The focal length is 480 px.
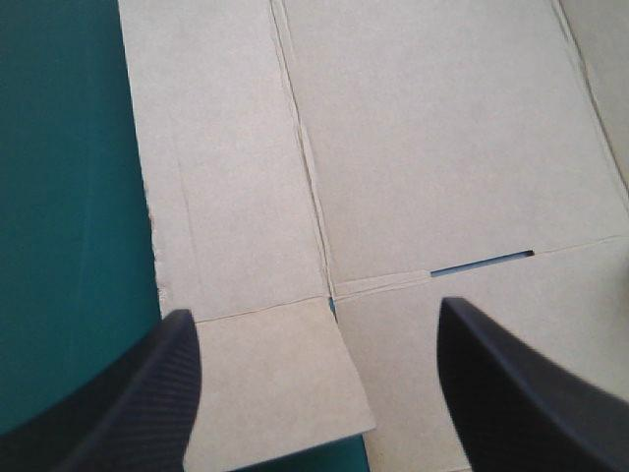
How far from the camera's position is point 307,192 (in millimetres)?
312

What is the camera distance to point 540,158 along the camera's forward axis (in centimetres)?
30.3

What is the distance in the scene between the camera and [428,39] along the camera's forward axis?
333 mm

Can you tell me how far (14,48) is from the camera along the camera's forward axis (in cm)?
36.7

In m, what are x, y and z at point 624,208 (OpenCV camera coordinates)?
(0.185, -0.002, 0.290)

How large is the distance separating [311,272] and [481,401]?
0.204 metres

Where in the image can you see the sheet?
(442, 147)

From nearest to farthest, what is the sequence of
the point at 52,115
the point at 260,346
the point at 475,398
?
the point at 475,398 < the point at 260,346 < the point at 52,115

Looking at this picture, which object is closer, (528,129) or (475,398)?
(475,398)

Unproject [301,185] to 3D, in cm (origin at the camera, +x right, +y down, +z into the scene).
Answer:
(-0.6, -1.7, 31.2)

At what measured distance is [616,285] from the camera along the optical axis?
27.9cm

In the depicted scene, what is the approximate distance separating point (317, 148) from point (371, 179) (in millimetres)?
41

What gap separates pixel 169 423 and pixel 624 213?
28.9 centimetres

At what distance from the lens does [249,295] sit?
285 mm

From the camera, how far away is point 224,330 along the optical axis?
269mm

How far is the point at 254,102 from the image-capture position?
1.073ft

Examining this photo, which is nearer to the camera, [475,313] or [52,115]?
[475,313]

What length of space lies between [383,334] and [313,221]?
0.263ft
